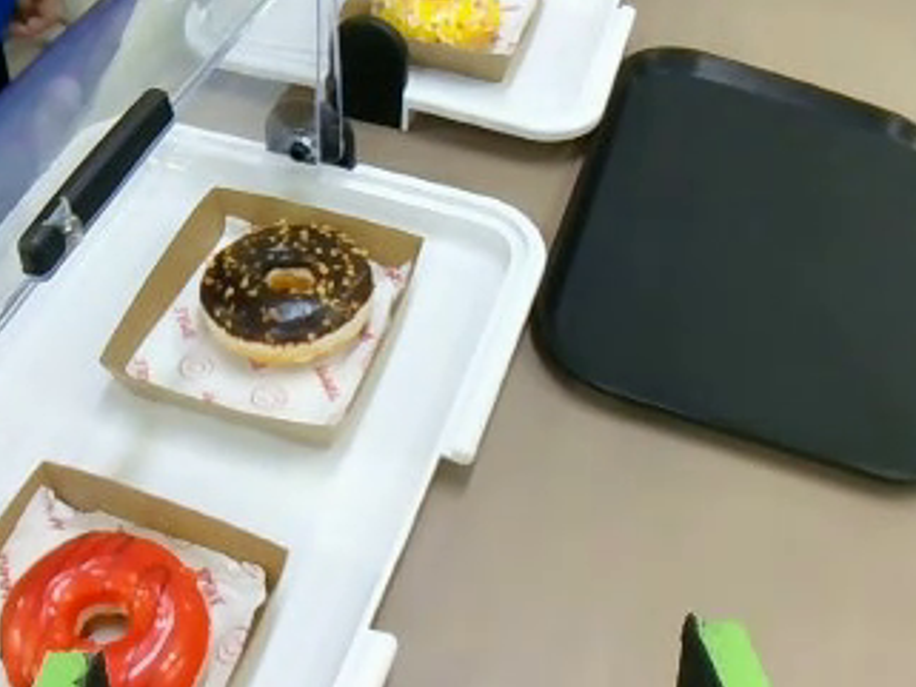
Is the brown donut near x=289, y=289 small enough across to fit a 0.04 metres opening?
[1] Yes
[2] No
2
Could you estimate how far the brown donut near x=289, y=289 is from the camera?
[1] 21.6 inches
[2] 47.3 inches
1
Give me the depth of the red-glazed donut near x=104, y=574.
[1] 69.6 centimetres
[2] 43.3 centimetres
2
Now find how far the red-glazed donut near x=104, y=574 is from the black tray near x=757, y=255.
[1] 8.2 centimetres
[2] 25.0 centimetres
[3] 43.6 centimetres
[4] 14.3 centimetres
3
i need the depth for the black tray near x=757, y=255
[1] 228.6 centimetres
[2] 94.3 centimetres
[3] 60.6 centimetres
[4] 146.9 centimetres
3
